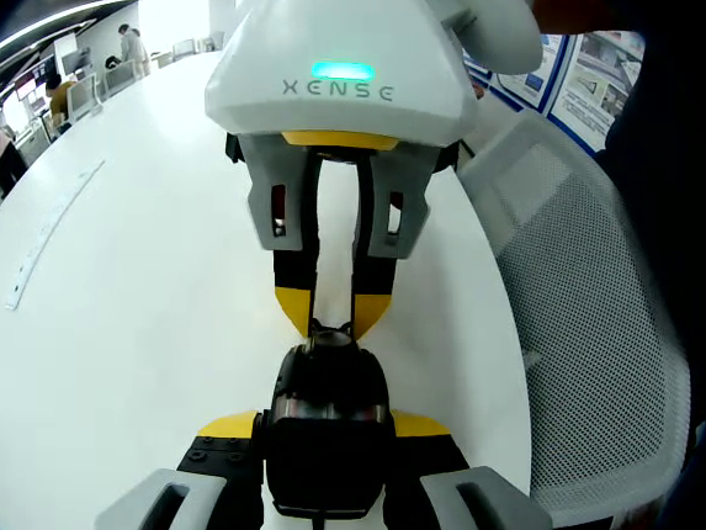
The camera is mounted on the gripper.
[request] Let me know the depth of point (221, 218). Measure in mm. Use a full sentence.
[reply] Point (221, 218) has a depth from the camera of 223 mm.
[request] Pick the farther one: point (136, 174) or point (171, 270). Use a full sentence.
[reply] When point (136, 174) and point (171, 270) are compared by camera distance, the farther is point (136, 174).
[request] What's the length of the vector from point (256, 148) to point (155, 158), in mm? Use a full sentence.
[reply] As the crow flies, point (256, 148) to point (155, 158) is 314 mm.
